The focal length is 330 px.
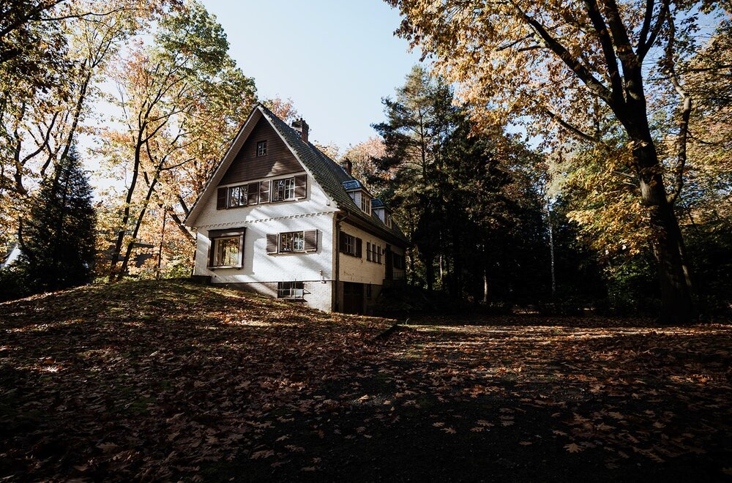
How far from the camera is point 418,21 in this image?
1001 centimetres

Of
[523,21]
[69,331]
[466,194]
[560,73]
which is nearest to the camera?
[69,331]

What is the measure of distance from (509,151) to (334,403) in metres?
12.8

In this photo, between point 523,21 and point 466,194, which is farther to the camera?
point 466,194

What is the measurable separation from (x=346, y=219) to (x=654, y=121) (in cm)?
1846

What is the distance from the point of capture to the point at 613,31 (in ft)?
33.5

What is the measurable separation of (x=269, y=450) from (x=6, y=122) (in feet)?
83.9

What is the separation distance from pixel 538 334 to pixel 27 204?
26.0m

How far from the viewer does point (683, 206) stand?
64.0 ft

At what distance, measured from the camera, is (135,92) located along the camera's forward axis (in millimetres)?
22438

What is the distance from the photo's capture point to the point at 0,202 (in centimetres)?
1841

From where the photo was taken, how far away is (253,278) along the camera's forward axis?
1838 cm

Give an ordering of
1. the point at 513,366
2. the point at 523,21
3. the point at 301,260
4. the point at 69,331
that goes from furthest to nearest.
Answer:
the point at 301,260, the point at 523,21, the point at 69,331, the point at 513,366

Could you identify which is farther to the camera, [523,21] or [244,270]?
[244,270]

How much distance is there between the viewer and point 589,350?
25.6 feet

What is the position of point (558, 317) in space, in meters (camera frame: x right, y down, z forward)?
(10.99, 4.37, 18.91)

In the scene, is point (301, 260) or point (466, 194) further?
point (466, 194)

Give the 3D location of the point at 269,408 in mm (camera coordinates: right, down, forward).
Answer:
(-1394, 2423, 4789)

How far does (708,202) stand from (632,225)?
14253 mm

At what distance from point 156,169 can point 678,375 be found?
1129 inches

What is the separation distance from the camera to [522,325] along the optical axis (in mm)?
15500

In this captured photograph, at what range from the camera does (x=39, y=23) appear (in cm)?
1052

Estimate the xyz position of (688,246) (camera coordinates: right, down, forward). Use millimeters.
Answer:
(16029, 237, 16438)
